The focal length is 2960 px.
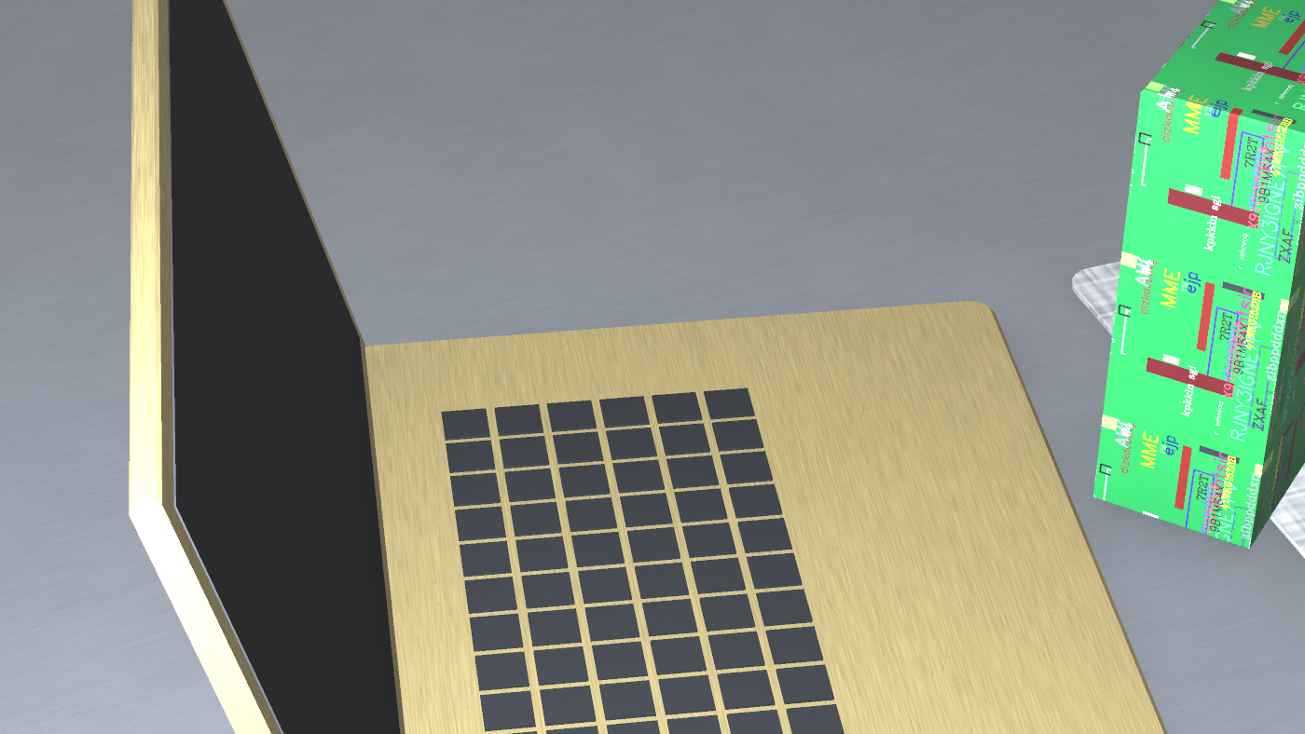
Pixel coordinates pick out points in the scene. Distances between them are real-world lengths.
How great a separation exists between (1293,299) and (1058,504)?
0.114 metres

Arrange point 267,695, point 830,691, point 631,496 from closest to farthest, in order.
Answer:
point 267,695 < point 830,691 < point 631,496

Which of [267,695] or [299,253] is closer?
[267,695]

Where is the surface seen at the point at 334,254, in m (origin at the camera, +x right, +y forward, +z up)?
(-0.125, 1.166, 0.044)

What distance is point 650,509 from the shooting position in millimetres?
1015

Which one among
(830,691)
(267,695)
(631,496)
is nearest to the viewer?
(267,695)

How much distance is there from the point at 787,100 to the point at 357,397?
1.009ft

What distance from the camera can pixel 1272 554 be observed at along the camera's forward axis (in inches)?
40.07

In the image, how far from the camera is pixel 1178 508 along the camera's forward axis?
102.2cm

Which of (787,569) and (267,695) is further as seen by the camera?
(787,569)

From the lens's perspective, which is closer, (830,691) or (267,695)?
(267,695)

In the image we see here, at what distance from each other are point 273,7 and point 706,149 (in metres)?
0.226

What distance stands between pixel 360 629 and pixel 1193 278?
296 millimetres

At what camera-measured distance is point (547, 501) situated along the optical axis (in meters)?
1.020

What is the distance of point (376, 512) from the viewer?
99.7cm

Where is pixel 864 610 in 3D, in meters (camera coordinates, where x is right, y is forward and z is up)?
(0.070, 0.974, -0.080)

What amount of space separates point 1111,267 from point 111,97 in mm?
430

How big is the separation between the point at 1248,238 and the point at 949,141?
0.300m

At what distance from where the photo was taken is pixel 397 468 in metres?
1.034

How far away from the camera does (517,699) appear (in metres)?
0.937

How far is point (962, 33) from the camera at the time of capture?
131.3 centimetres

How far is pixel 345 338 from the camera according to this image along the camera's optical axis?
1.047 meters

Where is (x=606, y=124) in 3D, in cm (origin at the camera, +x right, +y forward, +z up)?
(-1.9, 124.8, 10.2)
